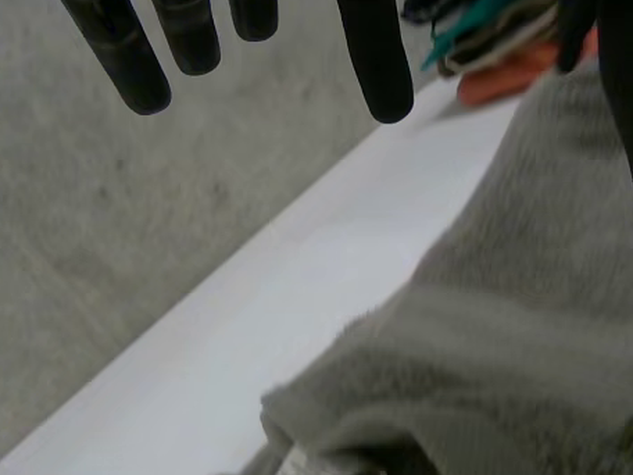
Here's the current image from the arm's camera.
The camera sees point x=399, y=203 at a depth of 48.8 centimeters.
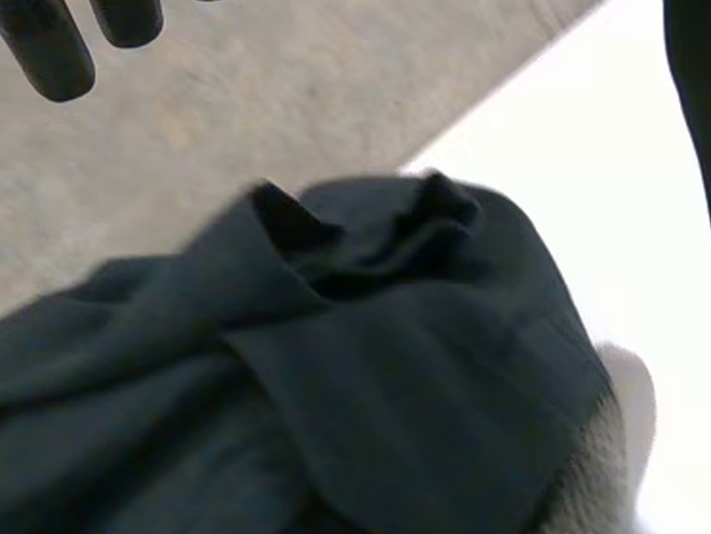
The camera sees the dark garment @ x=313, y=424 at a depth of 23.5 centimeters.
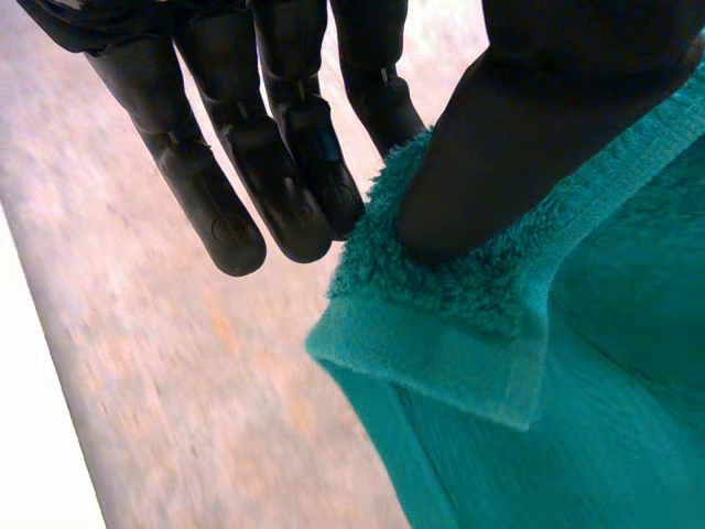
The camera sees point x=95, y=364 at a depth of 58.1 centimeters.
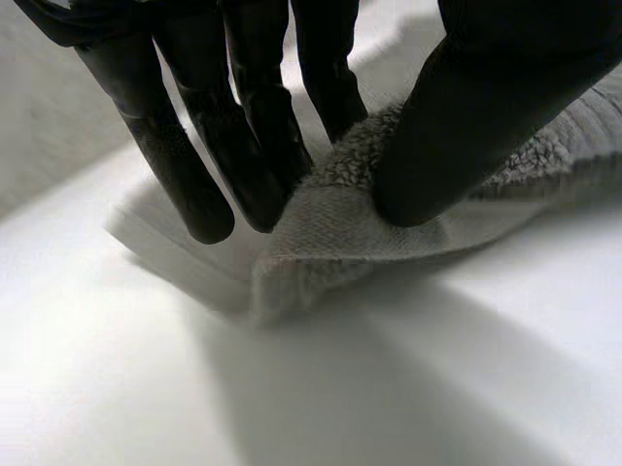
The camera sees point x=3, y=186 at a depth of 54.8 centimeters.
